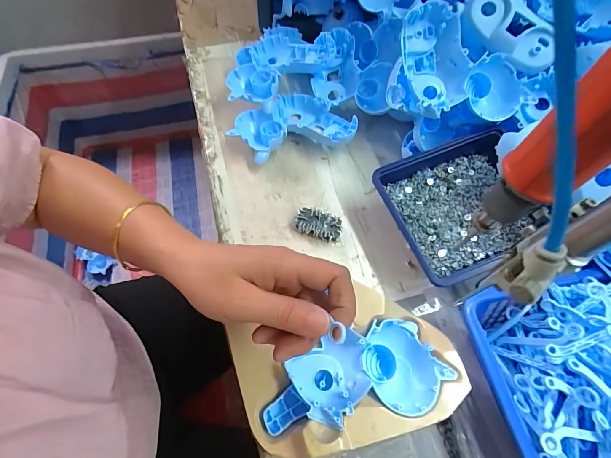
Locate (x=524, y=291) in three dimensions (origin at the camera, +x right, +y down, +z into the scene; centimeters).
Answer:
(7.5, 2.1, 11.5)

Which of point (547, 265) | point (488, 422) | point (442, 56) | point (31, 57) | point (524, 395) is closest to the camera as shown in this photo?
point (547, 265)

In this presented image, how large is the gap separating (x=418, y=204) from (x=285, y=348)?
23.8cm

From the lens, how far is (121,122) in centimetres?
124.0

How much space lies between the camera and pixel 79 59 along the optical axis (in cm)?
97.1

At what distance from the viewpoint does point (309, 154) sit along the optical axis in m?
0.438

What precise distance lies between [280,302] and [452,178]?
10.85 inches

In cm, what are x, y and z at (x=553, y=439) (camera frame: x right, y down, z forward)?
(17.5, 14.8, 24.3)

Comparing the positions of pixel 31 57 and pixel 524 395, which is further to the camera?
pixel 31 57

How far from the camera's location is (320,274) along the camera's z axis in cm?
20.6

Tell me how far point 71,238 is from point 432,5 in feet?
1.485

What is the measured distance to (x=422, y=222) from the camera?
35.9 centimetres

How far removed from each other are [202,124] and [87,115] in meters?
1.009

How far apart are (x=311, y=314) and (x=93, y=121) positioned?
1.371m

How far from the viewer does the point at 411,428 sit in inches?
10.18

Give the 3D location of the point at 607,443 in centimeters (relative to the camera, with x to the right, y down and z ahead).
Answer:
(21.1, 14.9, 24.1)

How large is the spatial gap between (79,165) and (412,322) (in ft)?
1.188

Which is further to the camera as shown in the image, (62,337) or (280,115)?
(280,115)

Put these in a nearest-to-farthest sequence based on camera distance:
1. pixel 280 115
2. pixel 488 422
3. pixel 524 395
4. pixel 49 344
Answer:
pixel 49 344, pixel 524 395, pixel 488 422, pixel 280 115

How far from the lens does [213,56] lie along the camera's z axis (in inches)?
20.26

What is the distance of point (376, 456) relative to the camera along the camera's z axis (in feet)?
0.952

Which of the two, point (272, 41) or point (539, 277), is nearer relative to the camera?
point (539, 277)

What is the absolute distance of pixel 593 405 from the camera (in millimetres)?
246
